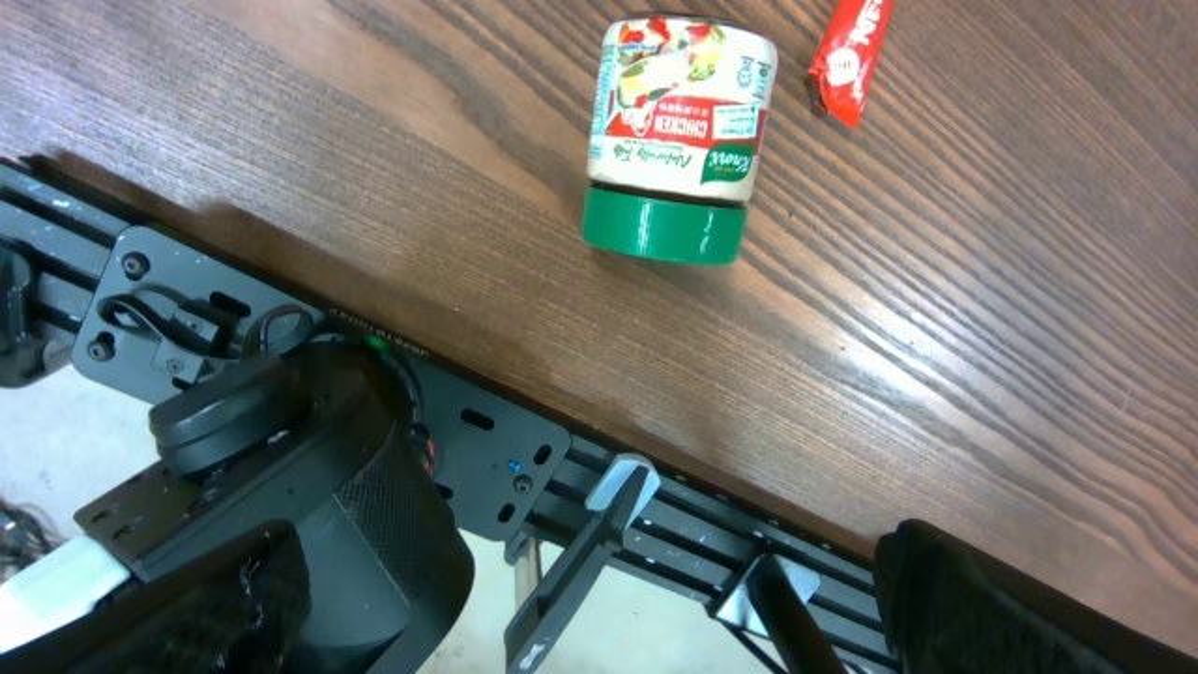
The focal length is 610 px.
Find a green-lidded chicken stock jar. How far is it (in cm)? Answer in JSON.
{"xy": [687, 68], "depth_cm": 20.7}
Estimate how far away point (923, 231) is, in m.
0.310
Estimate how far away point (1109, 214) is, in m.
0.323
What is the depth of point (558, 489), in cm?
28.4
